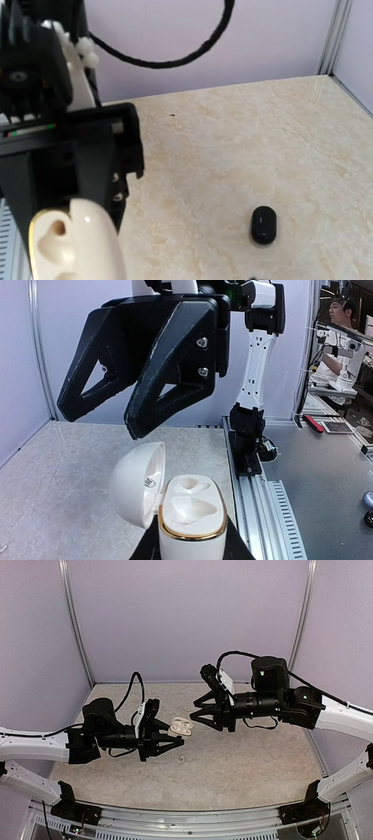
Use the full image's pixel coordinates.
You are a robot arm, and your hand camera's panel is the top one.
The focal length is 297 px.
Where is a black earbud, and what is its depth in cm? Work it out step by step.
Location: (263, 224)
Endpoints: (251, 225), (276, 225)
Size in the image = 276 - 251 = 25 px
Physical size ≈ 3.9 cm
Depth = focal length × physical size / size in the image = 297 × 3.9 / 25 = 46.3 cm
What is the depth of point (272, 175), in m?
0.540
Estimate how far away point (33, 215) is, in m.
0.133
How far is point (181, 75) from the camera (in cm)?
77.0
